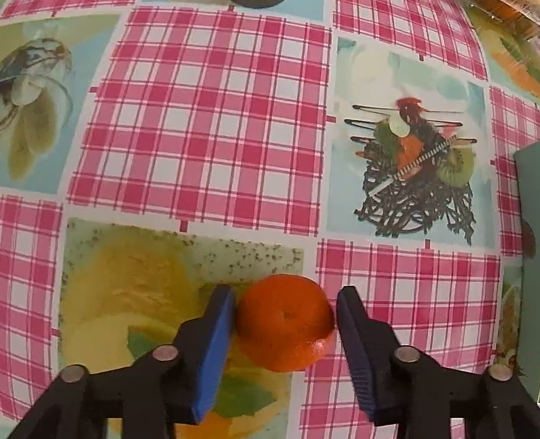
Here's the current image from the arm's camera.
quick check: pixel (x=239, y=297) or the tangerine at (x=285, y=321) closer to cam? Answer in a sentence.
Of pixel (x=239, y=297) and the tangerine at (x=285, y=321), the one in front from the camera's view is the tangerine at (x=285, y=321).
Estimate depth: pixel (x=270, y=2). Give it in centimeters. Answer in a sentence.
The estimated depth of pixel (x=270, y=2) from the camera is 16.3 centimeters.
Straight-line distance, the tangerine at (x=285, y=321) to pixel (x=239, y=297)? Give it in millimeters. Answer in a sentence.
In the real scene, the tangerine at (x=285, y=321) and pixel (x=239, y=297) are separated by 34 millimeters, point to point.
